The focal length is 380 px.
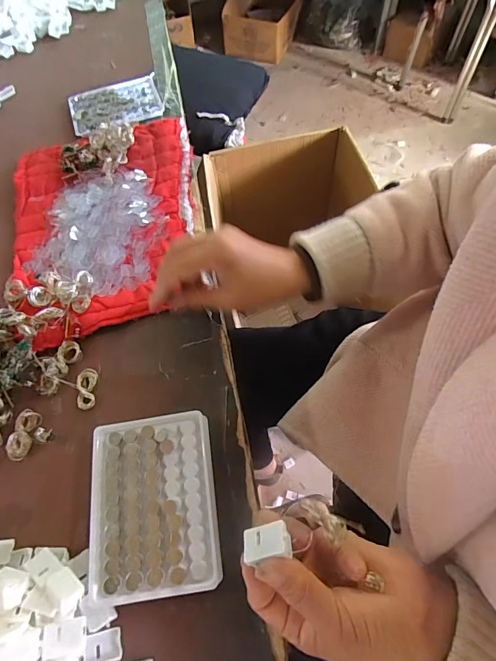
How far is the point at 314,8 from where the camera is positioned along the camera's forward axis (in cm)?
178.7

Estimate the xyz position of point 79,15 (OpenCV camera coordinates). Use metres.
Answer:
(-0.309, -0.577, 0.693)

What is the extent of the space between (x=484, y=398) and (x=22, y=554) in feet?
1.171

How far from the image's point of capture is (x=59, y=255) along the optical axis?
0.435m

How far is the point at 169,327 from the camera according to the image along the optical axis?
0.396 m

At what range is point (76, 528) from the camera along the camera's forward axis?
1.030 ft

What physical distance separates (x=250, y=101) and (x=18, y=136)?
563 mm

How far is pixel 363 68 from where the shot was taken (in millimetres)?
1743

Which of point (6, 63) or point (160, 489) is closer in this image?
point (160, 489)

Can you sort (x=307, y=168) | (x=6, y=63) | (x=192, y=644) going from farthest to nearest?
(x=307, y=168), (x=6, y=63), (x=192, y=644)

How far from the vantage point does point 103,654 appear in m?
0.275

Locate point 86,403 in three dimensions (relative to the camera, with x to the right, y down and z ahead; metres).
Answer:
(-0.154, 0.069, 0.360)

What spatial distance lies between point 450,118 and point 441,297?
172.3cm

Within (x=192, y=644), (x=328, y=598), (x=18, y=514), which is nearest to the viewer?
(x=328, y=598)

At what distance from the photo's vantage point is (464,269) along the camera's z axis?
0.709 feet

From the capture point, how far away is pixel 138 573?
10.99 inches

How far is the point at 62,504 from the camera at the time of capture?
32.5 cm

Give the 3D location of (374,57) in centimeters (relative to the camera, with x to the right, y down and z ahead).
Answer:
(58.9, -127.4, 176.3)

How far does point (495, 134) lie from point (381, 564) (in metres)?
1.856

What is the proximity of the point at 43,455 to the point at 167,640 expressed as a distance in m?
0.185

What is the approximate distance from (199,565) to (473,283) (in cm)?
26.6

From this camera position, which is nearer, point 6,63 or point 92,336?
point 92,336

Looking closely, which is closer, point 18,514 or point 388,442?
point 18,514
